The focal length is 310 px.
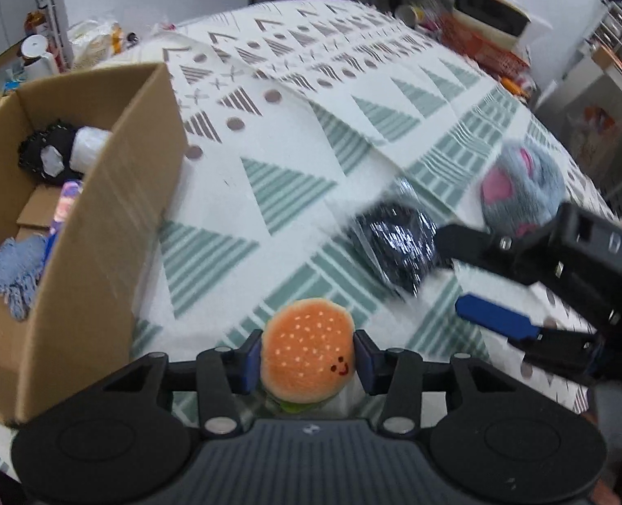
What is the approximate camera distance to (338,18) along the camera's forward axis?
0.398 metres

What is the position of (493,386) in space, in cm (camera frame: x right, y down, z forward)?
(5.4, 3.9, 7.2)

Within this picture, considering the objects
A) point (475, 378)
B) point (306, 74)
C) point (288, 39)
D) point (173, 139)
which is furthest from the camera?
point (288, 39)

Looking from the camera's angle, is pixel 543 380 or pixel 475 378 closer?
pixel 475 378

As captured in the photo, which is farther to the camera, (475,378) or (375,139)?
(375,139)

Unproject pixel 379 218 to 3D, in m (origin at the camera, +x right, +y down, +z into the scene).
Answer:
(0.045, -0.022, 0.196)

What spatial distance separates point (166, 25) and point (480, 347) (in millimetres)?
1413

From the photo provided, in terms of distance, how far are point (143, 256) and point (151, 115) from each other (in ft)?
0.265

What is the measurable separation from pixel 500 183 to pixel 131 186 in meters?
0.261

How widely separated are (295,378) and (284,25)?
0.455 meters

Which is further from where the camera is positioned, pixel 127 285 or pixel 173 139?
pixel 173 139

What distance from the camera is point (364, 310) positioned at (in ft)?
0.613

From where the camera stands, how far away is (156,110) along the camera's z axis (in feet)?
0.468

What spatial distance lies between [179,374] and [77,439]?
1.78 inches

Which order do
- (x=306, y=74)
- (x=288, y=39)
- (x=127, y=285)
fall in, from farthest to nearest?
(x=288, y=39), (x=306, y=74), (x=127, y=285)

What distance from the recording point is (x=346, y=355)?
0.125 metres

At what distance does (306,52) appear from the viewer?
1.080ft

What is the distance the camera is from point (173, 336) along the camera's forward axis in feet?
0.527

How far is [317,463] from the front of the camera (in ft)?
0.156

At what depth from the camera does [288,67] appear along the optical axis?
30.9cm

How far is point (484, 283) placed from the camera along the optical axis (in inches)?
8.21

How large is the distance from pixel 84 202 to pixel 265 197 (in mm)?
138

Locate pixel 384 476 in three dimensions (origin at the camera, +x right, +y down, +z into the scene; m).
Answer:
(0.014, 0.041, 0.043)
